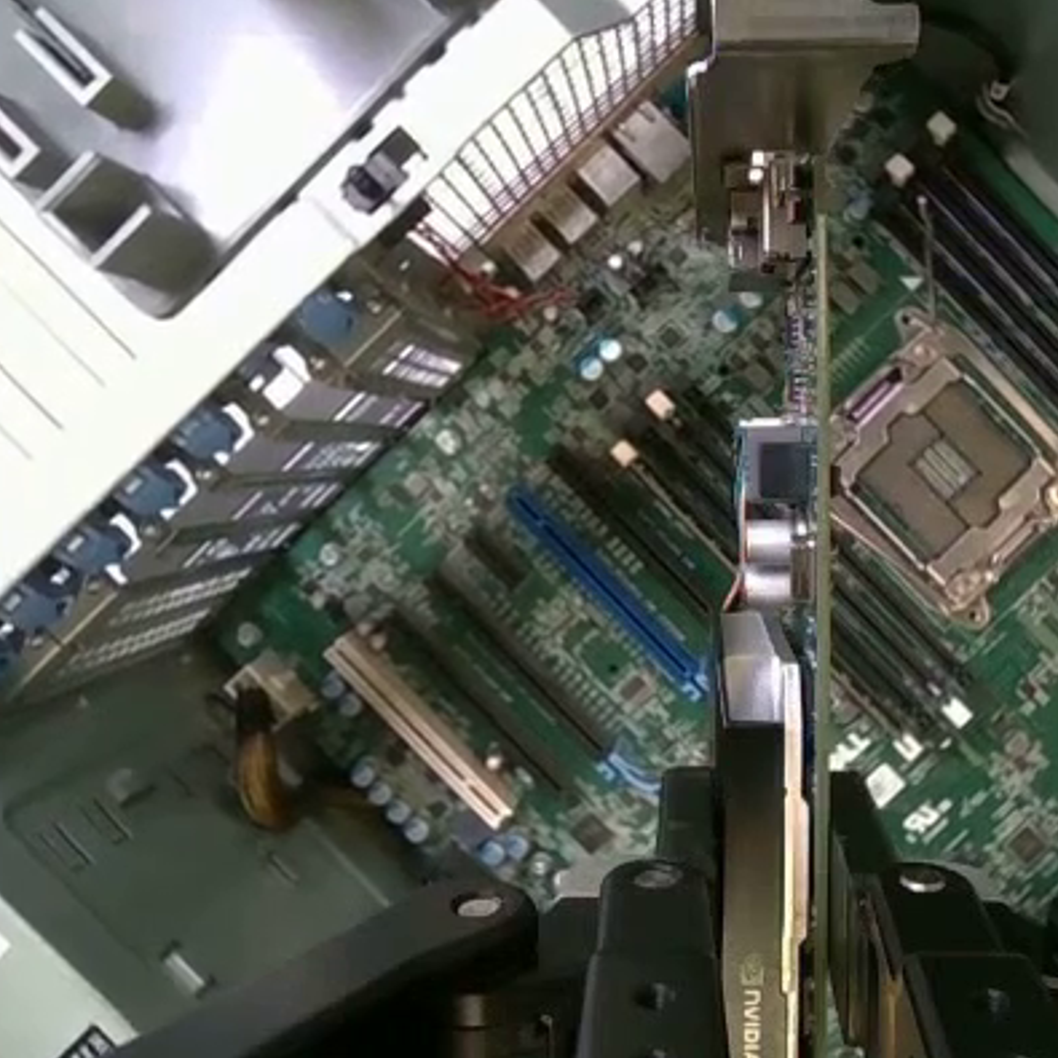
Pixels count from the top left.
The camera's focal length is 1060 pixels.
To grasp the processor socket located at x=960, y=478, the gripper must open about 8cm.
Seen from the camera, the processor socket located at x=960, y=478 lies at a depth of 38cm.
